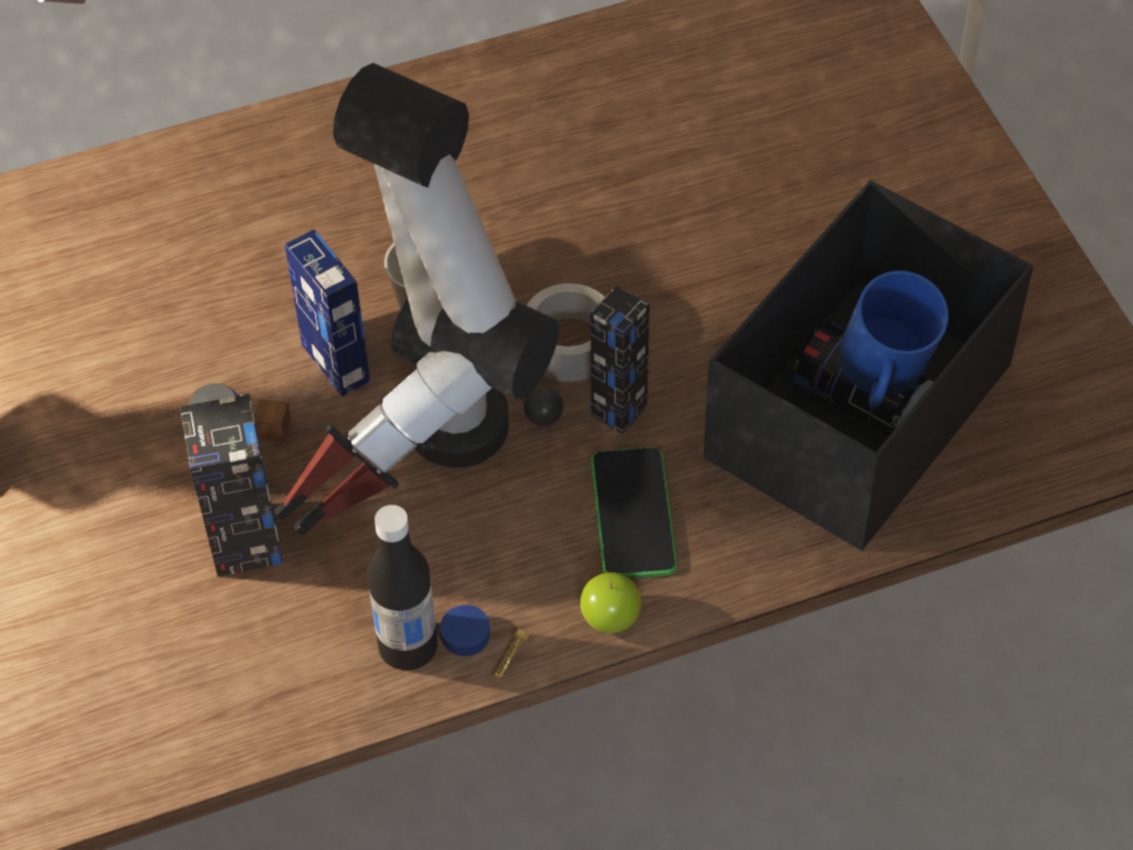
depth of the spot at pixel (x=265, y=607)
[meters] Return JSON.
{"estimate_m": 2.41}
What is the distance between the box at (x=619, y=359) and the spot at pixel (x=922, y=355), measured point to point (meters)? Return JSON.
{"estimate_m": 0.31}
How far off is the ball at (x=543, y=406) from whoever took this picture (meters)? Return JSON.
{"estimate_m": 2.51}
